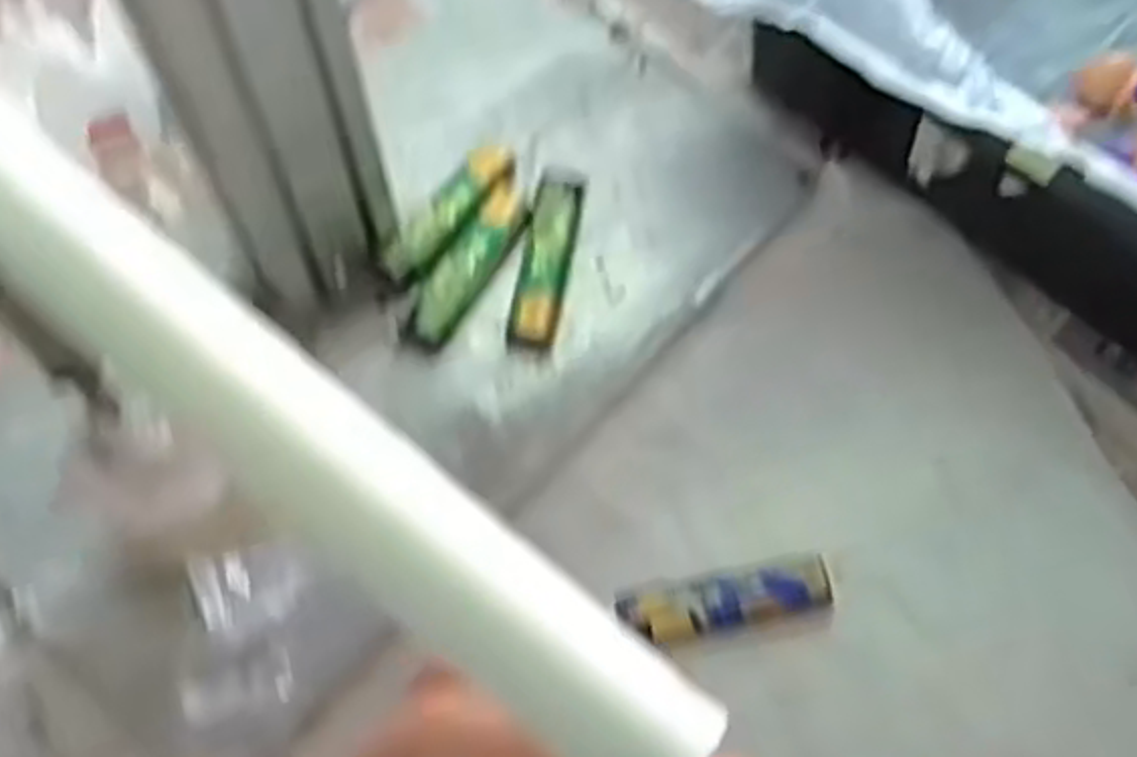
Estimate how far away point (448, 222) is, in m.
0.53
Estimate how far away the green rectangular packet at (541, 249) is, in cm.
53.2
